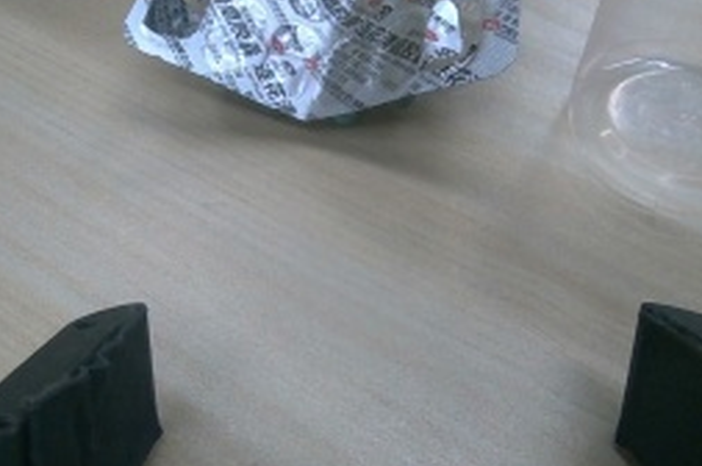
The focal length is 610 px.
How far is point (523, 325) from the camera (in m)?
0.113
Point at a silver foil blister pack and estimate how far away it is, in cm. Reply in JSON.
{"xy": [331, 34], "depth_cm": 12.4}
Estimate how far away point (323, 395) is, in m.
0.107
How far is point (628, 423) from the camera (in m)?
0.098
